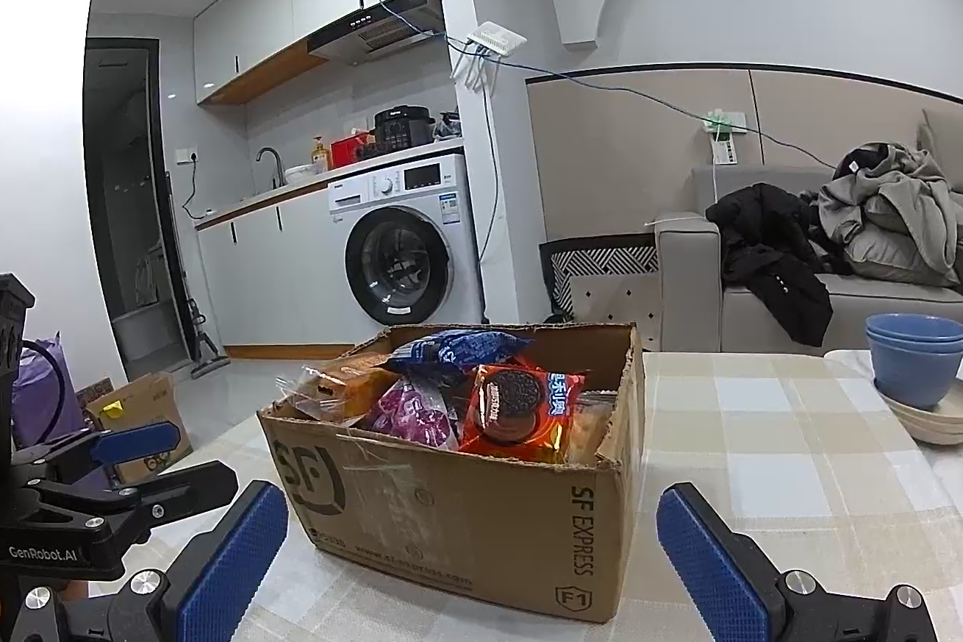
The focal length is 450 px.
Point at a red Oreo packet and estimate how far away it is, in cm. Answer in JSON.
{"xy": [523, 408], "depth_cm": 19.6}
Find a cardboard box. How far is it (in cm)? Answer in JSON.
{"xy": [539, 537], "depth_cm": 17.5}
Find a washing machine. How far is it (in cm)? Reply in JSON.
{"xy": [404, 218], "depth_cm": 168.9}
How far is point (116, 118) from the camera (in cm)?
204.5
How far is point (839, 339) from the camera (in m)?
1.016
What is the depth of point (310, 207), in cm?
193.4
